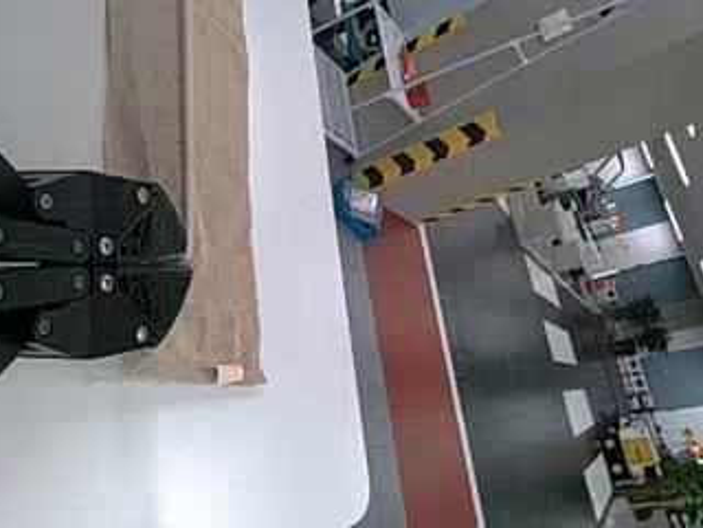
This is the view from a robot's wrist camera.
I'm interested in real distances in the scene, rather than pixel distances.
the spot at (486, 196) / the spot at (282, 188) distance:
2.55 meters
the spot at (473, 130) vs the spot at (405, 295) nearer:
the spot at (473, 130)
the spot at (486, 196) observed depth:
2.92 meters
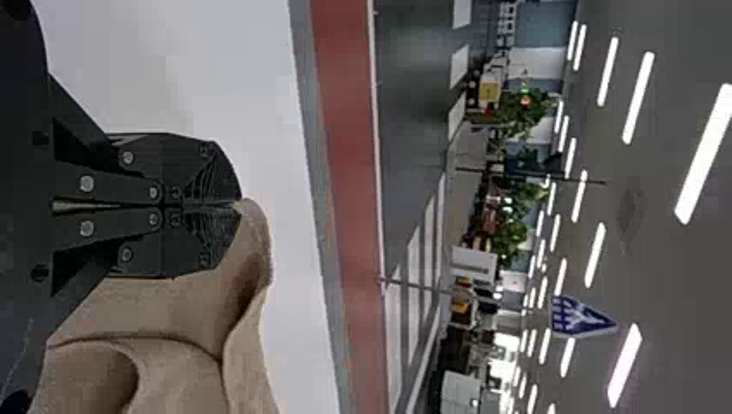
the spot at (689, 326) / the spot at (347, 257) distance:
2.99 meters
the spot at (275, 52) vs the spot at (599, 54) nearer:
the spot at (275, 52)
the spot at (689, 326) observed depth:
3.16 meters
